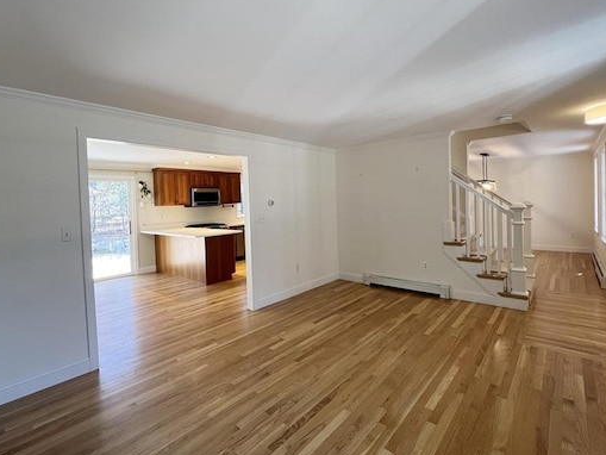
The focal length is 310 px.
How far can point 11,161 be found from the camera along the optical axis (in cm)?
235

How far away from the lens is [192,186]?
7.12 m

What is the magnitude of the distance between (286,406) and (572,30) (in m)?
3.12

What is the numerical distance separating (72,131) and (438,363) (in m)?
3.77

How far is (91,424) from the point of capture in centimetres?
214

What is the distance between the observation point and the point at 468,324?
11.9 feet

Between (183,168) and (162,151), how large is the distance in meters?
2.31

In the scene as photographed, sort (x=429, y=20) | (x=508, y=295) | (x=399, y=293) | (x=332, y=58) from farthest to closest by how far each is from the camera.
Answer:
(x=399, y=293) > (x=508, y=295) > (x=332, y=58) > (x=429, y=20)

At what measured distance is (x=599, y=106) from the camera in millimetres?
3539

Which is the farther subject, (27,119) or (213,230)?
(213,230)

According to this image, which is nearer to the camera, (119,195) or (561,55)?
(561,55)

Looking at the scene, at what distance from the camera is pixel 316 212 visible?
5324 mm

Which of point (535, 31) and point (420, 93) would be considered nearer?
point (535, 31)

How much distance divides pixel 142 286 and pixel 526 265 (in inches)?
258

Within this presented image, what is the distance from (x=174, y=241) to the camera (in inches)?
251

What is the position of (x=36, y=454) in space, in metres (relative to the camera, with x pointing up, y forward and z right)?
(-1.36, 1.90, -1.61)

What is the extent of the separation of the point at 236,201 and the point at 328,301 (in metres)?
4.56

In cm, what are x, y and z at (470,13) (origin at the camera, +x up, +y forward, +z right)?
(122, 176, 95)

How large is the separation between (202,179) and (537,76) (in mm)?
6401

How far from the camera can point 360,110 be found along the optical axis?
11.2 ft

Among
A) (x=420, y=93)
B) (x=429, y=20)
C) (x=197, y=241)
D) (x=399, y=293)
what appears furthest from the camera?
(x=197, y=241)

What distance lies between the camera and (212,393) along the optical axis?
2447 mm

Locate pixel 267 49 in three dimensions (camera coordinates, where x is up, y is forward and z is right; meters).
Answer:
(1.21, 2.06, -0.25)
